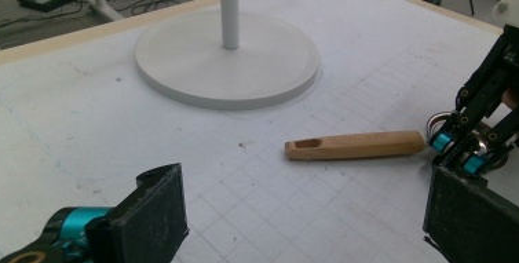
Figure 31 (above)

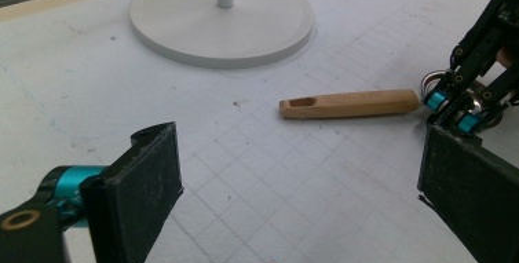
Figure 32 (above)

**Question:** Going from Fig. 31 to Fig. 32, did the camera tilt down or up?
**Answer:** Down.

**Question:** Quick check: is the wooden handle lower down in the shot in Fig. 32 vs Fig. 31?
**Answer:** No.

